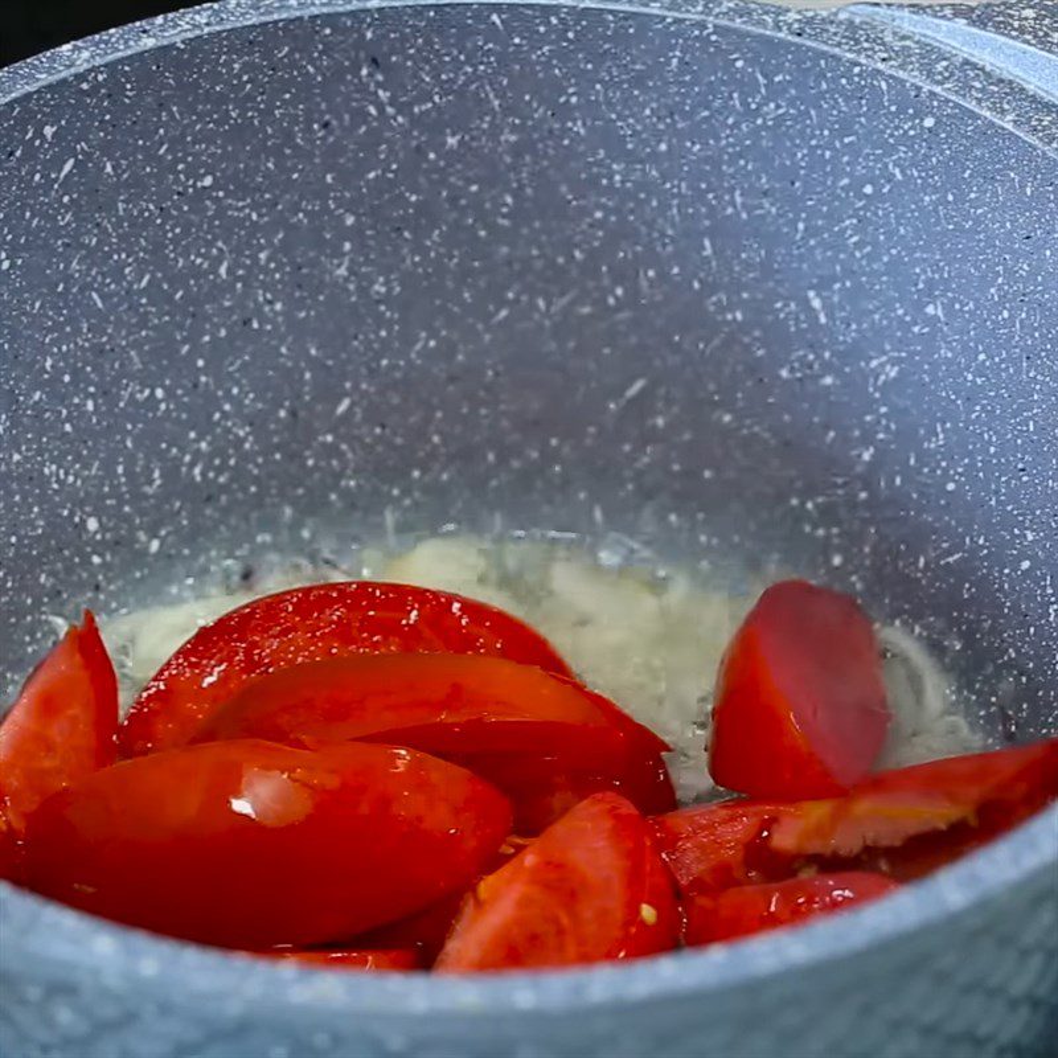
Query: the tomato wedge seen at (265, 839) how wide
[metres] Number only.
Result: 0.027
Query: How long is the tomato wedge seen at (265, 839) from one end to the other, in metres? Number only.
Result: 0.065
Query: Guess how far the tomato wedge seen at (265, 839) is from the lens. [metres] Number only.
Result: 0.340
